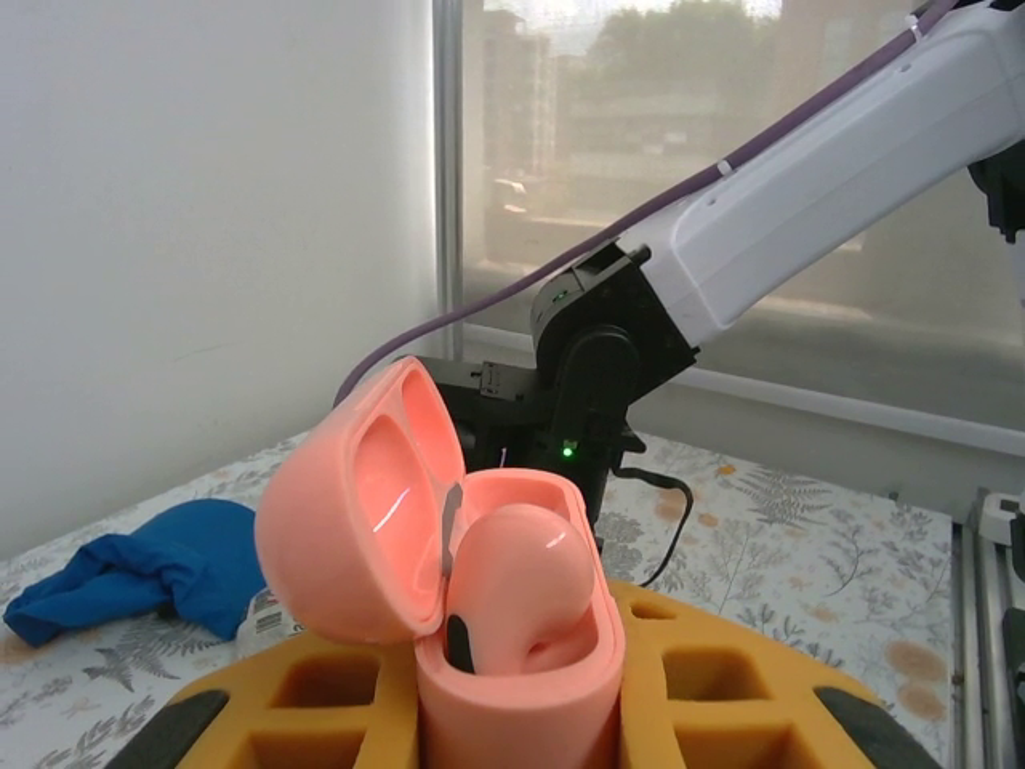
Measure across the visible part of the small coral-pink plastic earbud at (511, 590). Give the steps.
Physical size ≈ 1.5 cm
Opposite edges: (450, 578), (588, 606)
Apparent size = √((588 − 450)² + (606 − 578)²) = 141 px
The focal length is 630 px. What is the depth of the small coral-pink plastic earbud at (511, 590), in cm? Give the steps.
Depth = focal length × physical size ÷ apparent size = 630 × 1.5 ÷ 141 = 6.7 cm
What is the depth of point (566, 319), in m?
0.299
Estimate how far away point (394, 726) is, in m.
0.061
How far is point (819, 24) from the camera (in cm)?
67.7
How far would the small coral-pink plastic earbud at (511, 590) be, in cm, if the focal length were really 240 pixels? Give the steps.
Depth = focal length × physical size ÷ apparent size = 240 × 1.5 ÷ 141 = 2.6 cm
